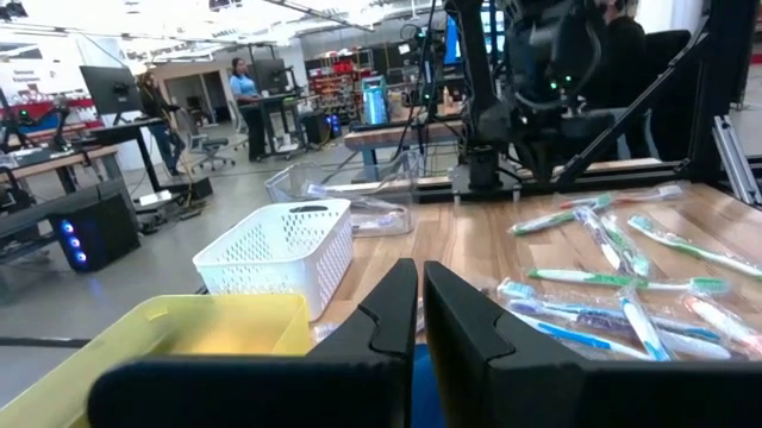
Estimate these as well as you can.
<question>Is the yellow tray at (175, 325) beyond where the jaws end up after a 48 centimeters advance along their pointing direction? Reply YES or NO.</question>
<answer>NO</answer>
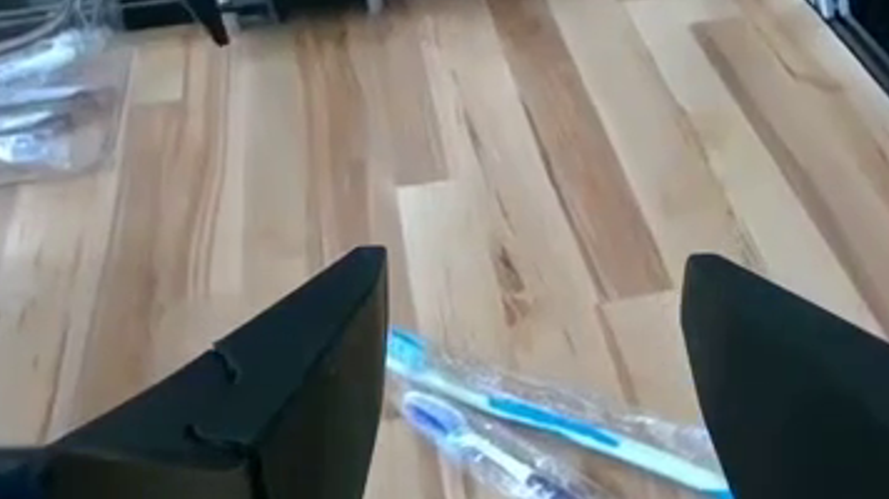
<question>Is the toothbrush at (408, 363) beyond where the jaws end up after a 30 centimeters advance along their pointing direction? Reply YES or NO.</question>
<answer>NO</answer>
